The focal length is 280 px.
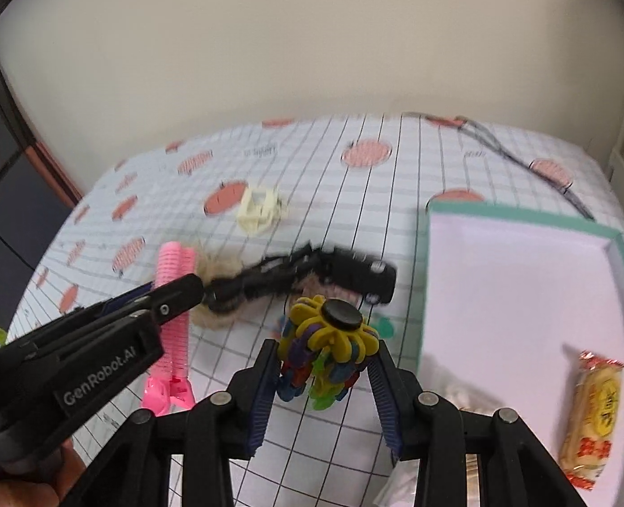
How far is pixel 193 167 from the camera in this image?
44.8 centimetres

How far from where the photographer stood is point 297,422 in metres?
0.166

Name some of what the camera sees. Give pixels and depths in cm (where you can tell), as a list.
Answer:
- snack packet [593,420]
- colourful plastic toy [329,340]: 9.4 cm
- teal-rimmed tray [517,216]: 19.6 cm
- dark cable [517,156]
- black hair clip [342,272]: 20.9 cm

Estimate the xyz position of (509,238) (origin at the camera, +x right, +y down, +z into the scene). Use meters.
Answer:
(0.179, -0.018, 0.204)

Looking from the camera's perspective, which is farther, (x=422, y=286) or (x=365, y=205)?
(x=365, y=205)

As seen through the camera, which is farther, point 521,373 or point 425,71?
point 425,71

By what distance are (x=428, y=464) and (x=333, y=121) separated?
453mm

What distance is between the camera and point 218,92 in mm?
482

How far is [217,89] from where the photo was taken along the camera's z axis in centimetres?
47.7

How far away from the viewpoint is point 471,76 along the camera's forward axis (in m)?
0.313

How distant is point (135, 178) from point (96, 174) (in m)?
0.620

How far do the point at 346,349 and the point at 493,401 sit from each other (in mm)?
135

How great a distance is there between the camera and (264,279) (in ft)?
0.703

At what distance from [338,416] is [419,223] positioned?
0.182m

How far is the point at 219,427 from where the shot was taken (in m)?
0.064

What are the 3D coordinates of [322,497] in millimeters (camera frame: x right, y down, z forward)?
(6, 159, 128)

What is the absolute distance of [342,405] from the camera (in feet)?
0.547
